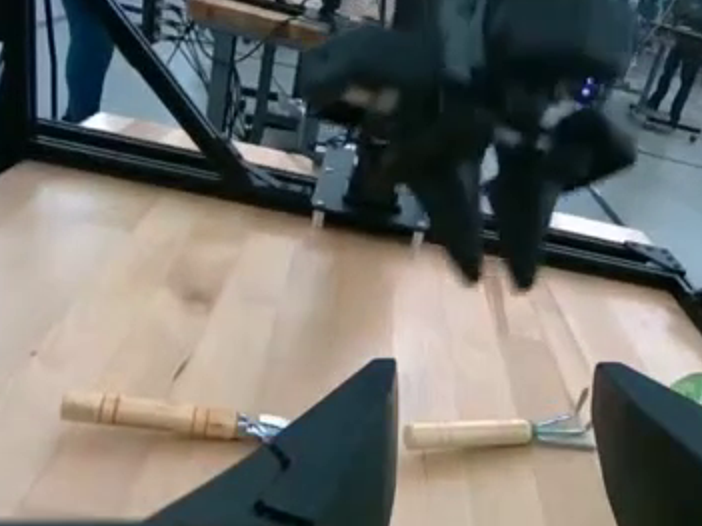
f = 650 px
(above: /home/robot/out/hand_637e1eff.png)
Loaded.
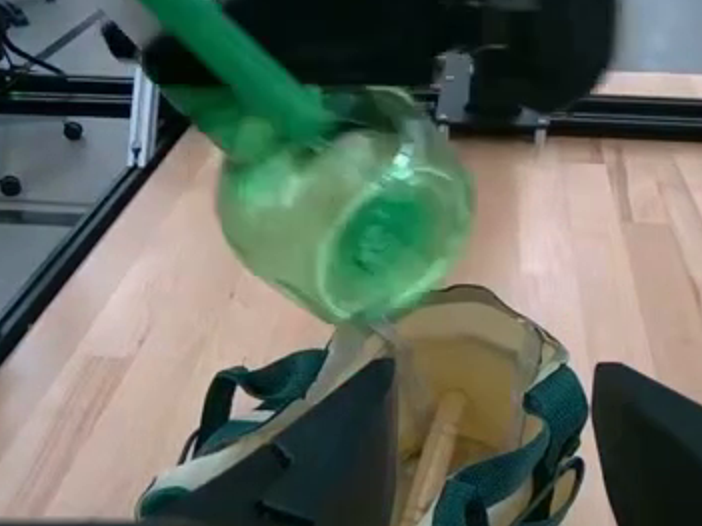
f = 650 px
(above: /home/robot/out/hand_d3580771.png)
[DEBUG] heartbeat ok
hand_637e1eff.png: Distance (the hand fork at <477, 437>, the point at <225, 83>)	1.697m
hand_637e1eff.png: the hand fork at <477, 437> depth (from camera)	0.413m
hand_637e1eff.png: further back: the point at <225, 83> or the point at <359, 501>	The point at <225, 83>
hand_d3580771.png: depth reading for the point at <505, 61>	0.184m
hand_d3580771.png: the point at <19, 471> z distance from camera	0.420m
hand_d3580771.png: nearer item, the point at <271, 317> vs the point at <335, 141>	The point at <335, 141>
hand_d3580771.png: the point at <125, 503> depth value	0.393m
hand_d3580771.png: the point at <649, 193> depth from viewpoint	0.603m
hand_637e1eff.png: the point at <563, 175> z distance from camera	0.330m
